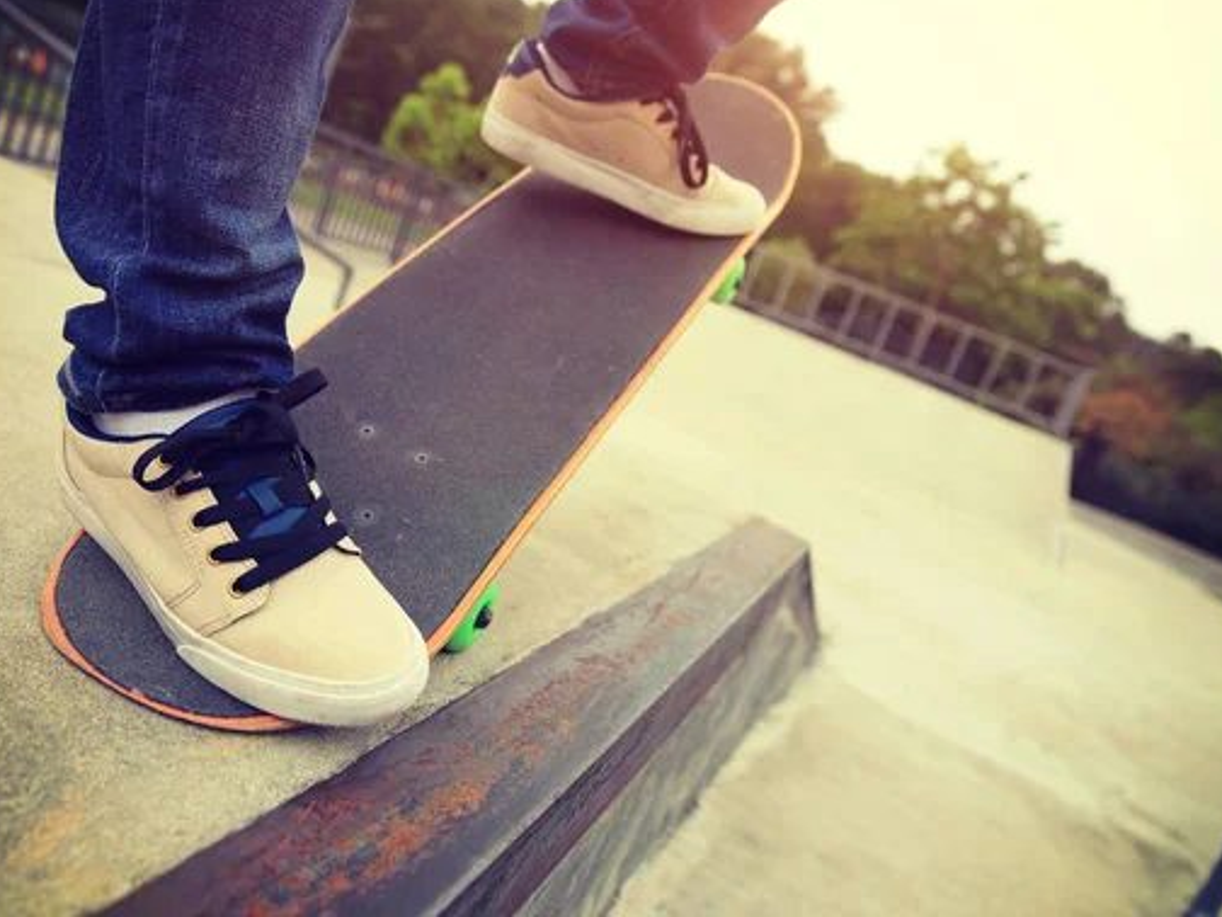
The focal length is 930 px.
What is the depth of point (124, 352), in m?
0.488
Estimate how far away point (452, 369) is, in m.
0.763
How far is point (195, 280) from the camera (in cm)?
48.3
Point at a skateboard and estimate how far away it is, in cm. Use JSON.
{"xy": [464, 396], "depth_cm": 74.0}
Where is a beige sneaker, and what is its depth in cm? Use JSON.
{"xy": [248, 561], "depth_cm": 50.7}
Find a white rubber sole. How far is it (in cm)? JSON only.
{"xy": [246, 670], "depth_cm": 48.4}
